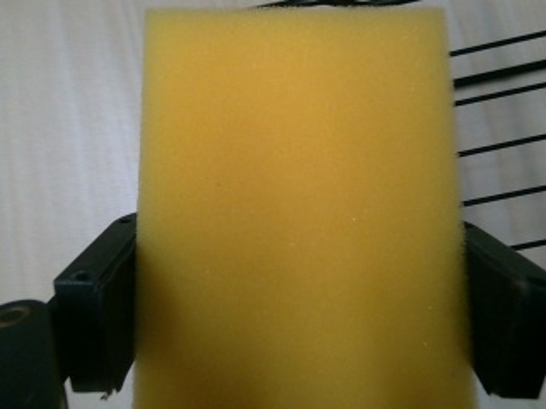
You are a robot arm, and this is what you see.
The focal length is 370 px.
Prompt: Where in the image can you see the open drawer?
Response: I can't tell, because I don't see any open drawer.

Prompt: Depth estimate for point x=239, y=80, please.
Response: 2.7 inches

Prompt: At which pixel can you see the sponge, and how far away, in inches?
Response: x=299, y=213, 2.6 inches

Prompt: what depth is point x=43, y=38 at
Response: 7.0 inches

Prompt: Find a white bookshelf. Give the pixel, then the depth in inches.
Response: I can't tell, because I don't see any white bookshelf.

